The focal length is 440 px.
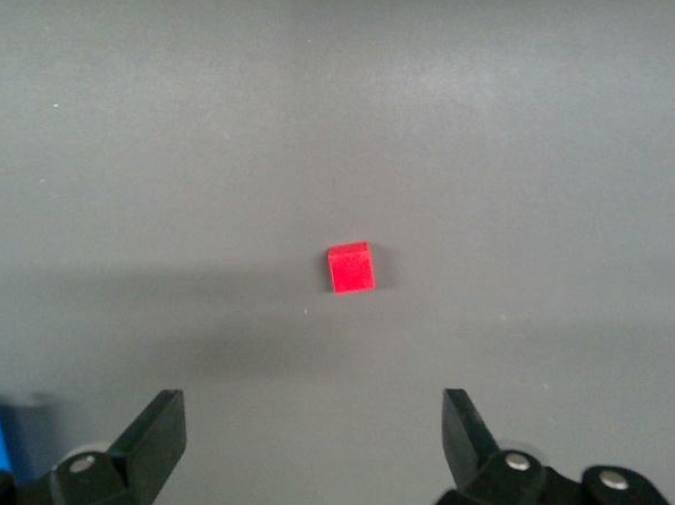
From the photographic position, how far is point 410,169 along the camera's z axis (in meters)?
0.397

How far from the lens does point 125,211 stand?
40.7 centimetres

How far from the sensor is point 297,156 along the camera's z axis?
1.297 ft

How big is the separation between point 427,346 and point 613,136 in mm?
254

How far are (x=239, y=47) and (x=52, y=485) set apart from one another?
1.189 feet

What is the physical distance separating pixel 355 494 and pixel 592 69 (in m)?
0.471

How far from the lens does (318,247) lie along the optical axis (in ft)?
1.355

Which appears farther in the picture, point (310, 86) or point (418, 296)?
point (418, 296)

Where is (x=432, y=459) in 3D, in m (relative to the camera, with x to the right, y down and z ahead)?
(0.099, 0.215, 0.457)

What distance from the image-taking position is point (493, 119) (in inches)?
15.25

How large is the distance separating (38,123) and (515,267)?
45.8 centimetres

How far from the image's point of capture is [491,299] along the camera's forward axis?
1.383ft

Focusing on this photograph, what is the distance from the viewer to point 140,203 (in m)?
0.405

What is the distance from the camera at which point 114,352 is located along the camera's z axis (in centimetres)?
43.6

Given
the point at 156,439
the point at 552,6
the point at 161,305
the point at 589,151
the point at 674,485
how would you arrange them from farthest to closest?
1. the point at 674,485
2. the point at 161,305
3. the point at 589,151
4. the point at 552,6
5. the point at 156,439

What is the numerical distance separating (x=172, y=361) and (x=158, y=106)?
24.5cm

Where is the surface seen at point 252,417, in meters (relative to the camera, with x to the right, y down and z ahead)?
(-0.087, 0.169, 0.449)

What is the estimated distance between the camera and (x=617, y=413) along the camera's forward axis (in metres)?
0.445

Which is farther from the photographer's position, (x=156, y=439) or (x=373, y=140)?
(x=373, y=140)

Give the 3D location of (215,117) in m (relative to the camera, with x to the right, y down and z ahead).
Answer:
(-0.109, -0.120, 0.389)

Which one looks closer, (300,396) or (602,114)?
(602,114)

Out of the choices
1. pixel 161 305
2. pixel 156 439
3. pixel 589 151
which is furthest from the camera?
pixel 161 305

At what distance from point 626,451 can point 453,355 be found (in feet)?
0.695
